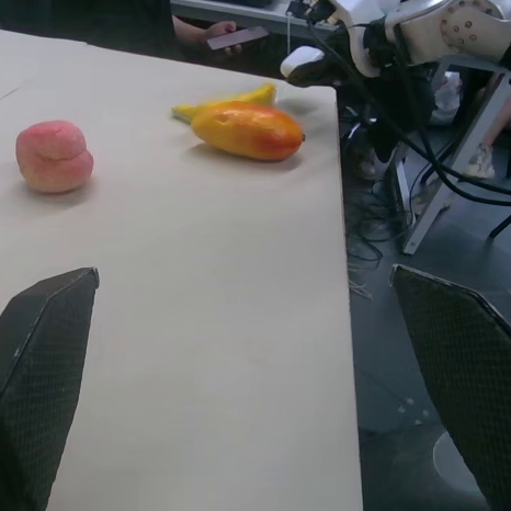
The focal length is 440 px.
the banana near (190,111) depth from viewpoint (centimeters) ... 47
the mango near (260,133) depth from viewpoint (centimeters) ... 41
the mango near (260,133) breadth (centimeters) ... 5
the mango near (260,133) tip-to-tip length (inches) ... 4
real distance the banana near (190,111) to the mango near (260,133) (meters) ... 0.09
